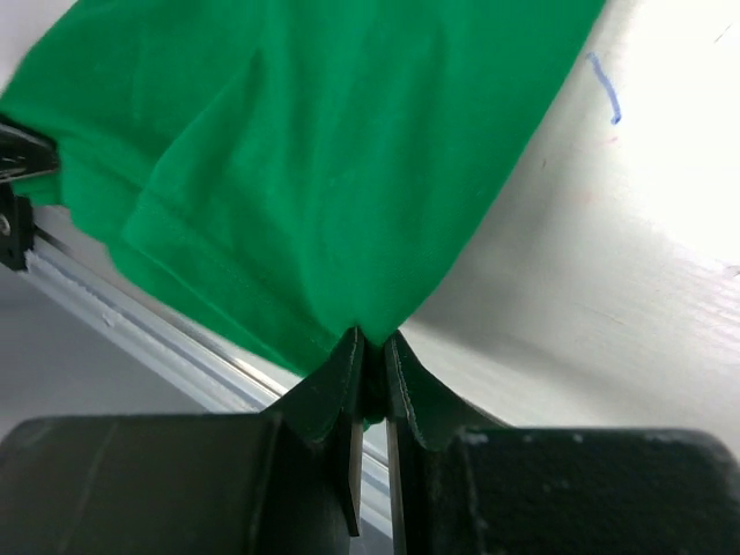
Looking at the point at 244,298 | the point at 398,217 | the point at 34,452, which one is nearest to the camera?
the point at 34,452

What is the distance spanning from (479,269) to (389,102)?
0.07 metres

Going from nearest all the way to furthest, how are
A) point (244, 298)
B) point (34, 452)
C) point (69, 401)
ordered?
1. point (34, 452)
2. point (244, 298)
3. point (69, 401)

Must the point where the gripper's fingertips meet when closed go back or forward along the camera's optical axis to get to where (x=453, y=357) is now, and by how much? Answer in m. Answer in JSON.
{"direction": "forward", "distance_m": 0.054}

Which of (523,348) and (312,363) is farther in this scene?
(523,348)

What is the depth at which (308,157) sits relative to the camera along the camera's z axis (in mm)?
172

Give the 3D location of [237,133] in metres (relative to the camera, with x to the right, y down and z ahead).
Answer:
(-0.056, -0.060, 0.179)

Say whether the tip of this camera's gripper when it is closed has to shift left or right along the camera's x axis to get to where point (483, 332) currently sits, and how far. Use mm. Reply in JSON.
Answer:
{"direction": "right", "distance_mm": 46}

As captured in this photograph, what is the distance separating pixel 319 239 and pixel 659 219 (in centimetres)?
11.7

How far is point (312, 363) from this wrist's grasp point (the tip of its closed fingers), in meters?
0.03

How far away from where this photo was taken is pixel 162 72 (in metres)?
0.19

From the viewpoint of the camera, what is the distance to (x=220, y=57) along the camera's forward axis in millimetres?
184

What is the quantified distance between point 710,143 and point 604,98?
35 millimetres

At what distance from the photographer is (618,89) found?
0.15 metres

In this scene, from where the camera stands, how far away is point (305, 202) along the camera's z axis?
0.561 feet

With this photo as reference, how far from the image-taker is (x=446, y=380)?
0.21m

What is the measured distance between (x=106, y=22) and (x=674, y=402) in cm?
27.0

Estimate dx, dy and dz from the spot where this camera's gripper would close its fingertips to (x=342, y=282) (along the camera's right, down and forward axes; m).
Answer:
(-0.011, -0.019, 0.006)

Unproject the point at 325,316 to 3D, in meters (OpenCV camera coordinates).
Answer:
(-0.019, 0.011, 0.161)

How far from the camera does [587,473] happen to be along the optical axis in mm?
31

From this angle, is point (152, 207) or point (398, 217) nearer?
point (398, 217)

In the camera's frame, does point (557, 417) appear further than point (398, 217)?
Yes

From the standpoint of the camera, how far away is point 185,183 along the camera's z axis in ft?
0.58

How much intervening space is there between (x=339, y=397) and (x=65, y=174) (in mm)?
173

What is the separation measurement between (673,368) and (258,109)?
0.18 metres

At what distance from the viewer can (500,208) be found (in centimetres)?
17.4

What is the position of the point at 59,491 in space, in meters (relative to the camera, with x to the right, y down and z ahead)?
(-0.022, 0.014, 0.031)
